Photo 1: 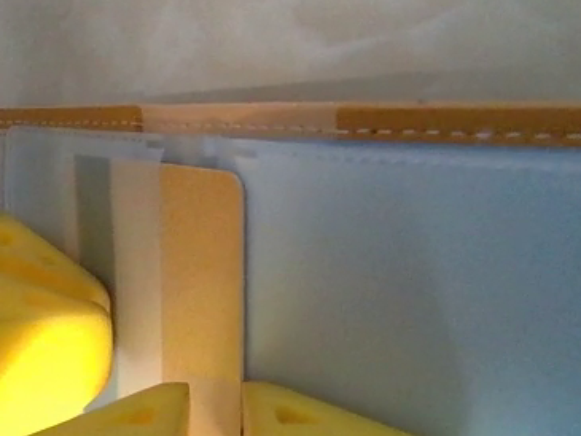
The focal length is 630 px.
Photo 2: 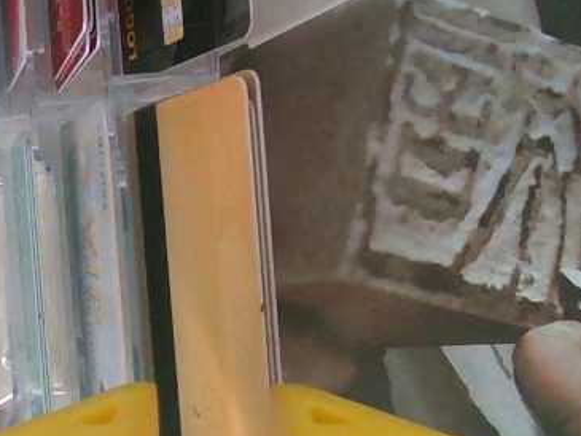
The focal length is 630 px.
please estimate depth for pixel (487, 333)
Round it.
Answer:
The distance between the lens and pixel (487, 333) is 0.18 m.
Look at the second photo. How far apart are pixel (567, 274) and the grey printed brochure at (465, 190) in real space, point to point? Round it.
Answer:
From pixel (567, 274) to the grey printed brochure at (465, 190) it is 0.03 m.
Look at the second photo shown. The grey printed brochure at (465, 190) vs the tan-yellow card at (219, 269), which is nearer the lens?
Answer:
Looking at the grey printed brochure at (465, 190) and the tan-yellow card at (219, 269), what sits nearer the lens is the tan-yellow card.
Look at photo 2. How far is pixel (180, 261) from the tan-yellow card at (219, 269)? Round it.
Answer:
The vector from pixel (180, 261) to the tan-yellow card at (219, 269) has a length of 0.01 m.
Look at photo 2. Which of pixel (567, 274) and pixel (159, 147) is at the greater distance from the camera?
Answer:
Of the pair pixel (567, 274) and pixel (159, 147), the one farther out is pixel (567, 274).
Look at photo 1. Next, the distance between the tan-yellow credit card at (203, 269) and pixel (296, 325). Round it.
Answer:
Measured point to point, the tan-yellow credit card at (203, 269) and pixel (296, 325) are 0.02 m apart.
